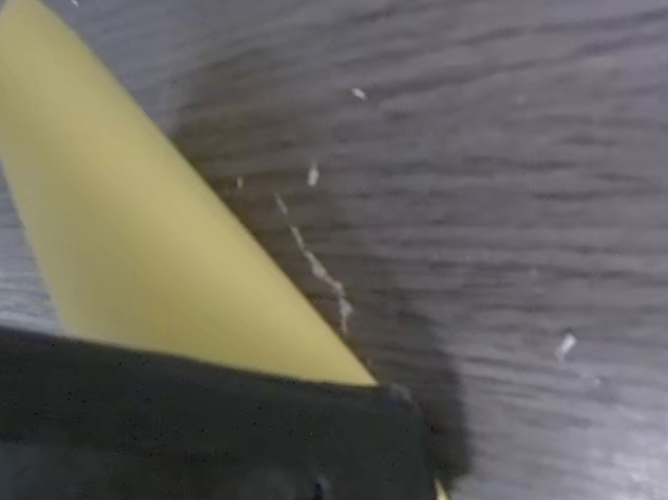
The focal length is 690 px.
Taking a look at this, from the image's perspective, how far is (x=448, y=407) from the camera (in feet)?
0.307

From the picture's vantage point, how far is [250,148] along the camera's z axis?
12.2 centimetres

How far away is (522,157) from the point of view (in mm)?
82

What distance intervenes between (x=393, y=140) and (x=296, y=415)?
0.039 meters

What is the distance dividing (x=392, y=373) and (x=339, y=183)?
1.09 inches

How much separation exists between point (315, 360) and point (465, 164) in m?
0.038

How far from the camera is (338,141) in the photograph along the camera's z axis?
0.350 feet

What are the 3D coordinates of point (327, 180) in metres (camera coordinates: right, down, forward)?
(0.000, -0.009, 0.109)

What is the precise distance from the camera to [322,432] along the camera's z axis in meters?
0.079

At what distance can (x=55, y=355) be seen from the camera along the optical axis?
6.9cm

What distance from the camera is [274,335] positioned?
11.2 cm

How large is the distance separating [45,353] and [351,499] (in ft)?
0.113

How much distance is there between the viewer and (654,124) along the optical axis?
2.73 inches

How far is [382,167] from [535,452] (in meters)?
0.043

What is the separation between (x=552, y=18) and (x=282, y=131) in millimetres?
50

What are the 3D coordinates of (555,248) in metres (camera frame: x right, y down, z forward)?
(0.027, 0.000, 0.079)

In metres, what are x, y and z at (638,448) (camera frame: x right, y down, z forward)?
(0.035, 0.021, 0.072)

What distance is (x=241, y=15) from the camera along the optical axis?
0.398 ft
